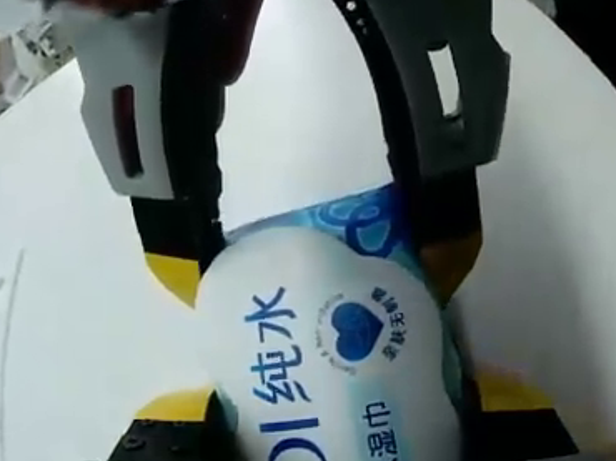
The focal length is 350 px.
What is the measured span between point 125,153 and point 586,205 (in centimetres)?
22.1

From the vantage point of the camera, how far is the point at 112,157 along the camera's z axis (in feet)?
0.288

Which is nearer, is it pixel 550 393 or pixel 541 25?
pixel 550 393

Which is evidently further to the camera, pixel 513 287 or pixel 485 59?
pixel 513 287

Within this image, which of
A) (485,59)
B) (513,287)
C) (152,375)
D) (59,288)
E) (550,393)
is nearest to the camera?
(485,59)

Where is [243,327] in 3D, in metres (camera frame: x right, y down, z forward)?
(-0.019, 0.029, 0.102)

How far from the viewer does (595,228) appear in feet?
0.487

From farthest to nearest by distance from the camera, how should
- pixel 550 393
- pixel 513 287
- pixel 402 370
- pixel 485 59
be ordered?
1. pixel 513 287
2. pixel 550 393
3. pixel 402 370
4. pixel 485 59

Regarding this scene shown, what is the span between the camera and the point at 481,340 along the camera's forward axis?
14.4cm

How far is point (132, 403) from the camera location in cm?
17.1

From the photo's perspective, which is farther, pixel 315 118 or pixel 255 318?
pixel 315 118

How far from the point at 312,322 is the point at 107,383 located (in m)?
0.169

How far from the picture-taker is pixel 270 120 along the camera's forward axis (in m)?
0.248

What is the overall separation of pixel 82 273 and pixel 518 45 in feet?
1.300

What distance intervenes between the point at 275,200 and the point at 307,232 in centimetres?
10.3

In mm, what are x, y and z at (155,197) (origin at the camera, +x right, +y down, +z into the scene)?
(-44, -10, 96)

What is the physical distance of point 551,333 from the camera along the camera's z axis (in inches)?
5.26

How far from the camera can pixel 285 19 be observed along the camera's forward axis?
0.327 metres

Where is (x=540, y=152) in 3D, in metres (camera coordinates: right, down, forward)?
(0.142, -0.049, 0.180)

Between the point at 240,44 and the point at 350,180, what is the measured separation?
11.8 centimetres

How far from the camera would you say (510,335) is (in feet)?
0.460

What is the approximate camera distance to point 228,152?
0.799 feet
